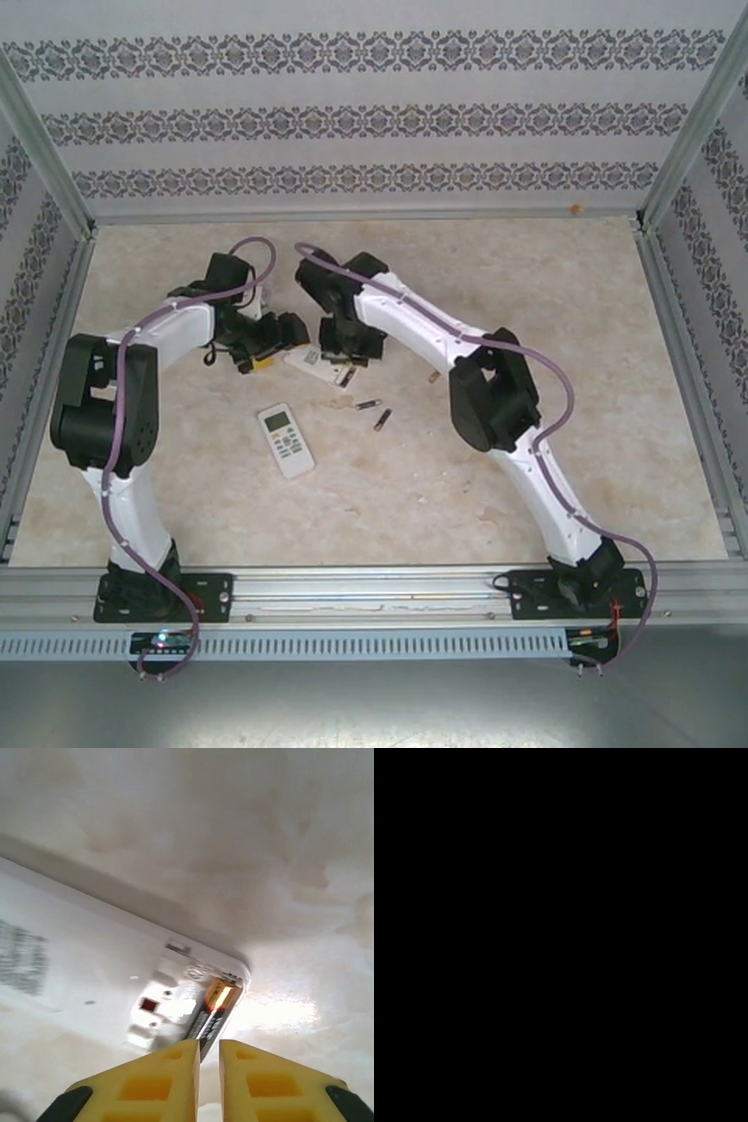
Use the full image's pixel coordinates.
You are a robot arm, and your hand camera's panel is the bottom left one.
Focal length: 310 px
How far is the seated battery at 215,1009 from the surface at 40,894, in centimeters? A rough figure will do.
I get 8 centimeters.
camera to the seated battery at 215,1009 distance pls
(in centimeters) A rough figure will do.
The depth is 11 centimeters.
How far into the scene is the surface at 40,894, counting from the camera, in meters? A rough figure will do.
Maybe 0.11 meters.
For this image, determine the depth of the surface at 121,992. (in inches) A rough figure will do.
It's roughly 4 inches from the lens.
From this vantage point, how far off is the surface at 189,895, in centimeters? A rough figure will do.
Maybe 11 centimeters.
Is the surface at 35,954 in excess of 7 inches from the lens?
no
